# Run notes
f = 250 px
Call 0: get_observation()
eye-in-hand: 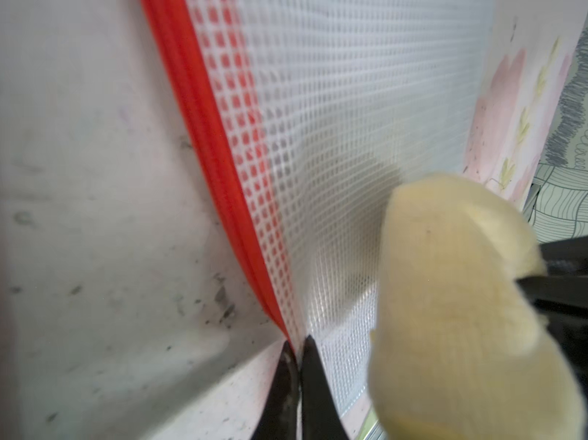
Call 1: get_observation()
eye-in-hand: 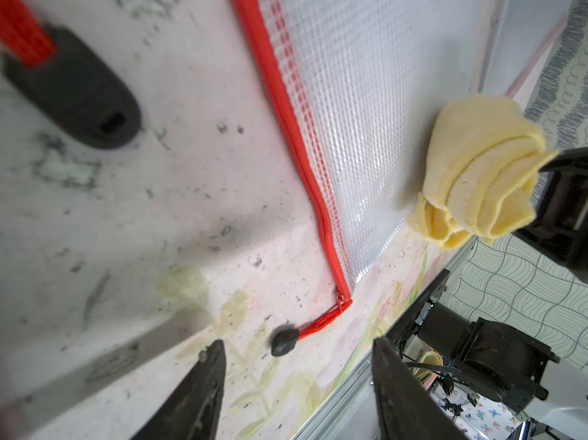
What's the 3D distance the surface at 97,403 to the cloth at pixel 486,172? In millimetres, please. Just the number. 183
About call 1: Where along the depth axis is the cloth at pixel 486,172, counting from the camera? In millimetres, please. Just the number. 120
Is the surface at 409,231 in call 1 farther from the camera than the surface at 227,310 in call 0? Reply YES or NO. YES
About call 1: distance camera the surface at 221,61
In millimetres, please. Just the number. 66
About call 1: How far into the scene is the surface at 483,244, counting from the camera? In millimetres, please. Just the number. 569
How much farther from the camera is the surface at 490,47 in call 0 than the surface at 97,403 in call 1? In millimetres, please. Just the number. 47
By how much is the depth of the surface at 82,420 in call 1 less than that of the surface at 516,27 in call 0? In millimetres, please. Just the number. 63
